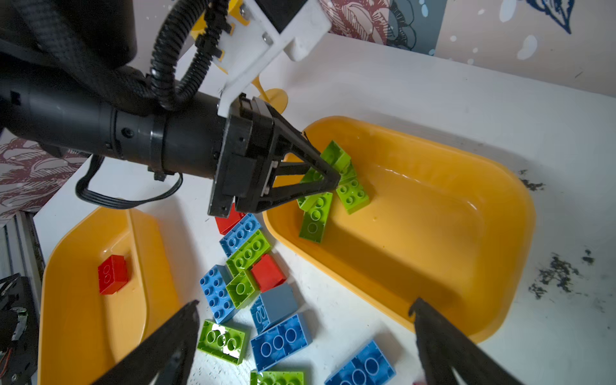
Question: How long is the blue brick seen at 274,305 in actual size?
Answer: 57 millimeters

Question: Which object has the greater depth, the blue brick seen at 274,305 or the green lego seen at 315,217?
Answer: The green lego

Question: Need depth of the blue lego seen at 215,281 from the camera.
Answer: 290 millimeters

